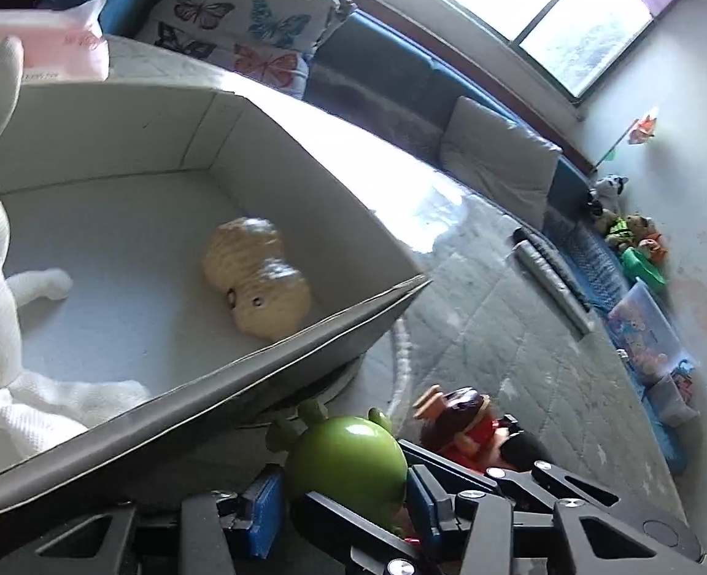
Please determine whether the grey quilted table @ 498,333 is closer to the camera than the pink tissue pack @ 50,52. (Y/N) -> N
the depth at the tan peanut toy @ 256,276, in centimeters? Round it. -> 22 centimeters
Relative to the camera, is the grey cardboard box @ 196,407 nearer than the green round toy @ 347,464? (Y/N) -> Y
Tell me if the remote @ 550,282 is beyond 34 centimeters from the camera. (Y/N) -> Y
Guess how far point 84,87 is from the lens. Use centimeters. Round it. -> 20 centimeters
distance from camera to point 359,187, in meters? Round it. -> 0.46 meters
